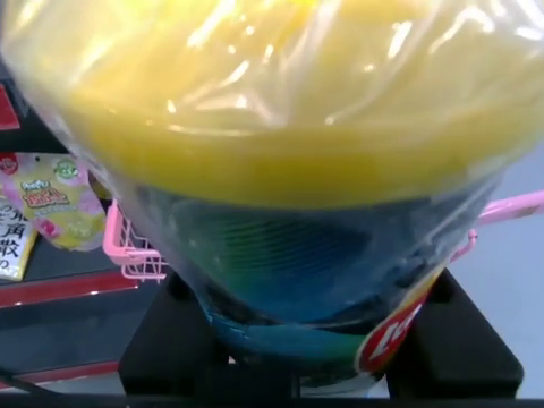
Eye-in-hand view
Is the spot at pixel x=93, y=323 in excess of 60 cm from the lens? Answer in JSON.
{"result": true}
